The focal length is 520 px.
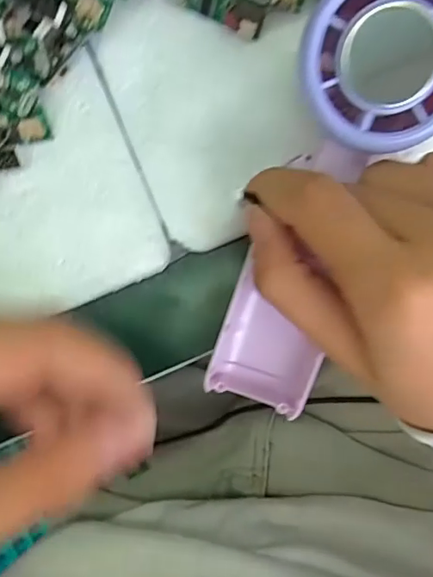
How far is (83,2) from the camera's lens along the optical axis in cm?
21.7

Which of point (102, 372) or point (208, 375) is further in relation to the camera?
point (208, 375)

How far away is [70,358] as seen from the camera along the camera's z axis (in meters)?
0.15

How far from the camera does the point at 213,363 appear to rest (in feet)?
0.74

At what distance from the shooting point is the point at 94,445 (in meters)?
0.15

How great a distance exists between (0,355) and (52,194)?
10.6 centimetres

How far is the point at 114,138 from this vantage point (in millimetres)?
230

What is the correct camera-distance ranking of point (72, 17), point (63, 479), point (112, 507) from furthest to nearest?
point (112, 507), point (72, 17), point (63, 479)

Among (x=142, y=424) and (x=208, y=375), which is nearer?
(x=142, y=424)

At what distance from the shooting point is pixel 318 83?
0.17 m

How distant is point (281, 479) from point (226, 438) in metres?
0.04

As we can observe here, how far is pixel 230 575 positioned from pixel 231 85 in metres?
0.24

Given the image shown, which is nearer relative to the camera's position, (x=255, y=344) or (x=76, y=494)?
(x=76, y=494)

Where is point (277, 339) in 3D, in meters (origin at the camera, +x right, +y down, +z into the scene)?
(0.026, 0.022, 0.224)

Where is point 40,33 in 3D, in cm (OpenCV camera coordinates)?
(-7.1, -10.3, 21.9)

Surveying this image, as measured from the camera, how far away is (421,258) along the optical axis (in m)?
0.15

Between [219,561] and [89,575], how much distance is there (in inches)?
2.94

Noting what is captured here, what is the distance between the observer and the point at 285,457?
0.33 meters

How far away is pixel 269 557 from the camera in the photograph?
26.8 cm

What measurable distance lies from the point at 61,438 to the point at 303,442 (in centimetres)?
21.8

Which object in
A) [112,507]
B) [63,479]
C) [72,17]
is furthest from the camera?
[112,507]

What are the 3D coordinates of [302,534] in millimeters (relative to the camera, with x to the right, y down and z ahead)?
(52, 148, 307)

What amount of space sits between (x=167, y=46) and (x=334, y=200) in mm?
113
